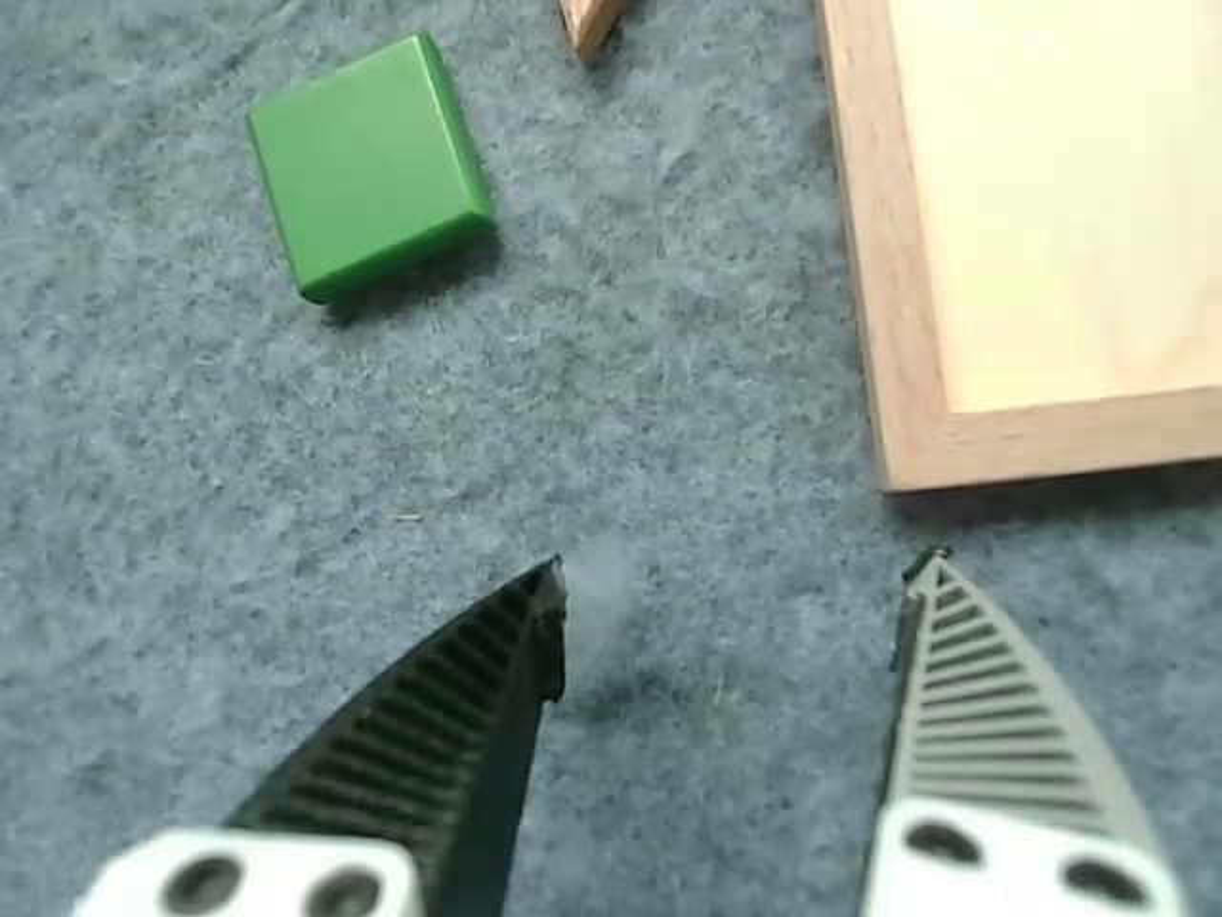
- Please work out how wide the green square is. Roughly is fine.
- Roughly 0.04 metres
